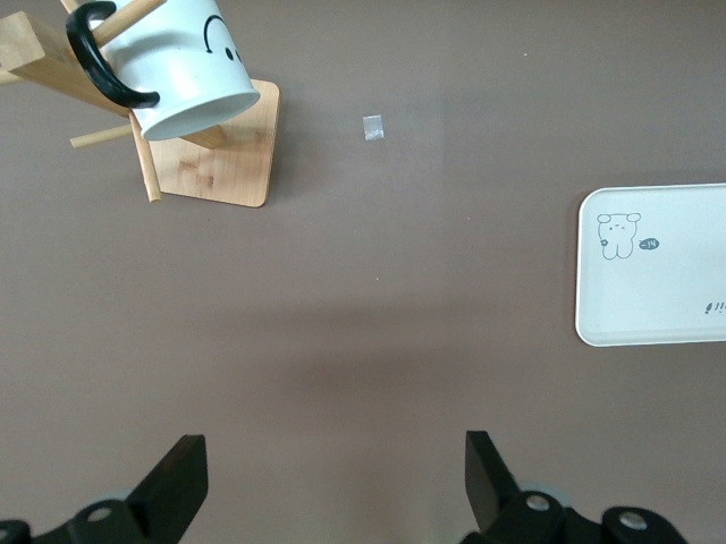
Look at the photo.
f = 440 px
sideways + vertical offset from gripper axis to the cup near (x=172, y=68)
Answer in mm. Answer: left by 120 and up by 190
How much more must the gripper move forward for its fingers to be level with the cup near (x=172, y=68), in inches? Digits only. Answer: 5.7
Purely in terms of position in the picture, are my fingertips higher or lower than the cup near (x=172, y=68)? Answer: lower
